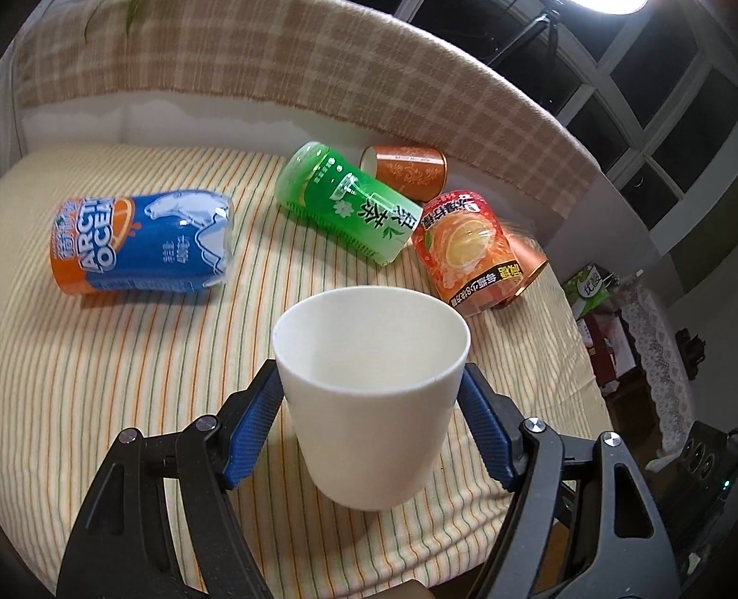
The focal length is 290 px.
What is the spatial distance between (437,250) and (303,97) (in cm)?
20.7

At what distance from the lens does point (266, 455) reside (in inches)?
5.47

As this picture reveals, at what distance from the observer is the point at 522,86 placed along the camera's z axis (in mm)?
834

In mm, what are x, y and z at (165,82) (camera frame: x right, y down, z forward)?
(-212, -222, 179)

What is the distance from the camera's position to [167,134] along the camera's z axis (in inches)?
9.08

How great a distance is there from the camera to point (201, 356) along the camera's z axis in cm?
15.2

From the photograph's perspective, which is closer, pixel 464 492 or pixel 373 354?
pixel 373 354

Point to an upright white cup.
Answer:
(372, 394)

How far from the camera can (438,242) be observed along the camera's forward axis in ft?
0.749

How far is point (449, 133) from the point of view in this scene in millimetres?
296

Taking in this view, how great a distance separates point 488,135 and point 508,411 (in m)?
0.341

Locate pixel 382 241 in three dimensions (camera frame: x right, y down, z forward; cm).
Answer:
(1.0, -4.4, 21.9)

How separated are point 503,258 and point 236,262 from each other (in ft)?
0.663

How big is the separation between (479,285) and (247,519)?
0.216 m

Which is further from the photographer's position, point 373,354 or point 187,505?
point 373,354

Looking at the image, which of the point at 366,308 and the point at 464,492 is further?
the point at 464,492

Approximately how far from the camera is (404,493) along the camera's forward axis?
107mm

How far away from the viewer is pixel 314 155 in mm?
202
